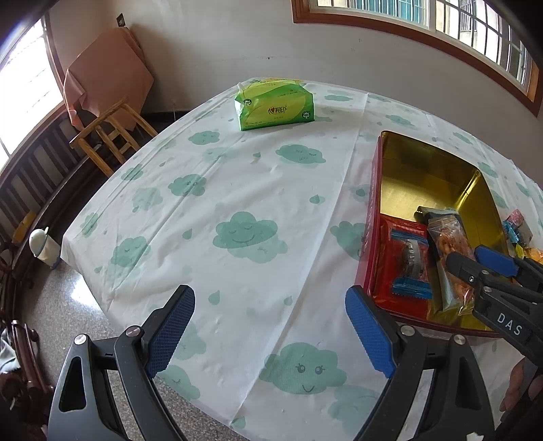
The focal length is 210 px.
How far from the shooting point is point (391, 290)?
14.3 centimetres

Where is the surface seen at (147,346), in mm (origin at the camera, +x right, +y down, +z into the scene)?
(-47, 44, 61)

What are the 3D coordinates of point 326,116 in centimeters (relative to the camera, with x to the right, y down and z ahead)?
(10.8, -21.8, 34.6)

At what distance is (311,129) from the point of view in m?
0.32

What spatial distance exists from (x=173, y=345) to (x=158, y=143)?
41.6cm

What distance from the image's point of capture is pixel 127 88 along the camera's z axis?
4.057 feet

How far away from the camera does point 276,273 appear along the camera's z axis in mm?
188

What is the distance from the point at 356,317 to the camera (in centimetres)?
9.5

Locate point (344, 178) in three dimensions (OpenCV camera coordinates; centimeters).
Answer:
(9.4, -6.6, 24.7)

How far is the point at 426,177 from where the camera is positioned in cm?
23.6

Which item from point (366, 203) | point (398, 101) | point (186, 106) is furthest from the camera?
point (186, 106)

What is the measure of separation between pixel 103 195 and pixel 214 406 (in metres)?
0.39

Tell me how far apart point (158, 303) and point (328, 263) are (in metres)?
0.17

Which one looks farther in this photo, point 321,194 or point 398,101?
point 398,101

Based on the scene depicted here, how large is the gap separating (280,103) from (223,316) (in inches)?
12.75

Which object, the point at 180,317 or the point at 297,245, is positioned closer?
the point at 180,317

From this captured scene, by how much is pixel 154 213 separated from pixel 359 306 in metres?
0.26

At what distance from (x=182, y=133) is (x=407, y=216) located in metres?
0.42

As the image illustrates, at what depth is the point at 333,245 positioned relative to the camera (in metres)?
0.20

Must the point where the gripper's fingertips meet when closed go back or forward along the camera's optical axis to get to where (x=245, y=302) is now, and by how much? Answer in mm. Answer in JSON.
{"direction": "forward", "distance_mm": 45}

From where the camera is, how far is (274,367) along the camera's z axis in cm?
14.1

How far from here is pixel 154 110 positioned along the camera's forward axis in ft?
5.87

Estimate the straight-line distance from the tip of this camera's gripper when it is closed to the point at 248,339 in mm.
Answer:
63

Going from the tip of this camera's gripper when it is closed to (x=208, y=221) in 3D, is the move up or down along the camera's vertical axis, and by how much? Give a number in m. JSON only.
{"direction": "up", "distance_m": 0.045}

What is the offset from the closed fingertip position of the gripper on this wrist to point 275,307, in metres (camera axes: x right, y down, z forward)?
(0.005, 0.031, 0.039)

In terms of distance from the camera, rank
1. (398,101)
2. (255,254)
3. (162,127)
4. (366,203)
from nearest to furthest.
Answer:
(255,254)
(366,203)
(398,101)
(162,127)

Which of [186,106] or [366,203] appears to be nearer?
[366,203]
